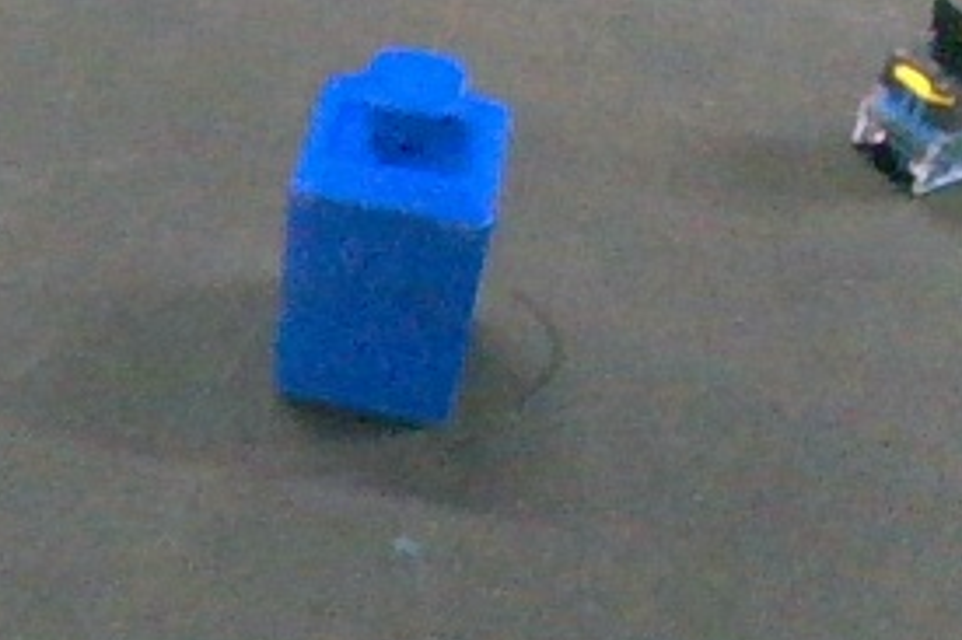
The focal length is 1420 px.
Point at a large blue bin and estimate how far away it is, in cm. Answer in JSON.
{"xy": [400, 169], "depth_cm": 32.2}
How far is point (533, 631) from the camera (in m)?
0.320
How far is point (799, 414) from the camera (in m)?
0.372
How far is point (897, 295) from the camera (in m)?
0.409
